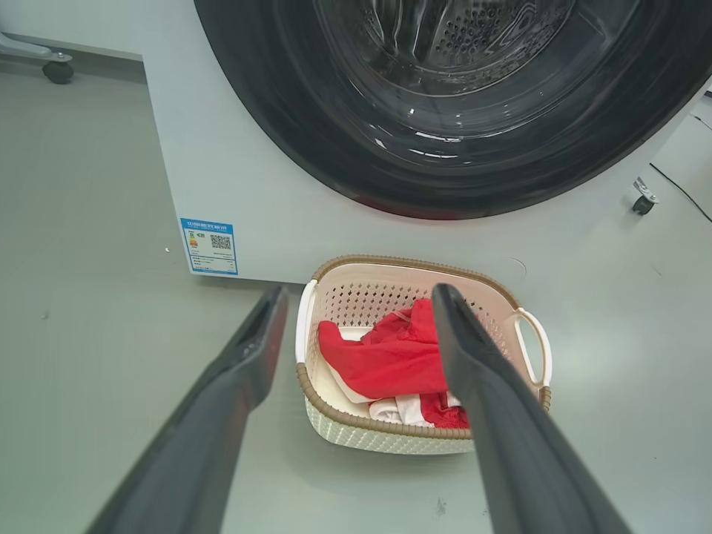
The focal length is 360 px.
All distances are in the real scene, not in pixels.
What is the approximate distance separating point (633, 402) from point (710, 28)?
57.0 centimetres

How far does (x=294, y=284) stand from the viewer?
61.2cm

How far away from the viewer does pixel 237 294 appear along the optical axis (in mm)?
609

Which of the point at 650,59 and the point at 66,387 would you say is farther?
the point at 66,387

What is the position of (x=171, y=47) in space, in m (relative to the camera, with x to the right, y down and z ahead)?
(-0.181, -0.216, 0.359)

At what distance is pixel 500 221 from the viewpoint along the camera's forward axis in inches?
20.45

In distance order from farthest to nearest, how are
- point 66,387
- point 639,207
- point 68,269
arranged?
point 639,207 → point 68,269 → point 66,387

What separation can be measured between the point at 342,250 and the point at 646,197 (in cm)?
106.4

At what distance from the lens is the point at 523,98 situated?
0.418 metres

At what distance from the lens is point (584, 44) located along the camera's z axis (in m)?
0.379

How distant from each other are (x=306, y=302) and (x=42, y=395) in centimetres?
35.8

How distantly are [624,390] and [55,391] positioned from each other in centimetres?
89.1

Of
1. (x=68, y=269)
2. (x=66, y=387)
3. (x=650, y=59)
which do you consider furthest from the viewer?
(x=68, y=269)

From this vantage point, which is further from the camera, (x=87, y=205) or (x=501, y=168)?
(x=87, y=205)

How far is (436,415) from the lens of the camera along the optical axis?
17.25 inches

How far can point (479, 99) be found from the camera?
424 mm

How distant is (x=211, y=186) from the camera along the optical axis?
0.464 m

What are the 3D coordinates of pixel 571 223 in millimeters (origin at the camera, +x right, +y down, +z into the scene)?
(323, -65, 536)

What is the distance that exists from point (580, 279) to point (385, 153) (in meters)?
0.647

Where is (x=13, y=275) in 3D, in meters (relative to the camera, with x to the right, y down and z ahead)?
(-0.534, 0.013, 0.550)

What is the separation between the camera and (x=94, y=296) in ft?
1.821

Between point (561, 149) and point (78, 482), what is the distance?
26.50 inches

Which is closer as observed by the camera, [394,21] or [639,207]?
[394,21]
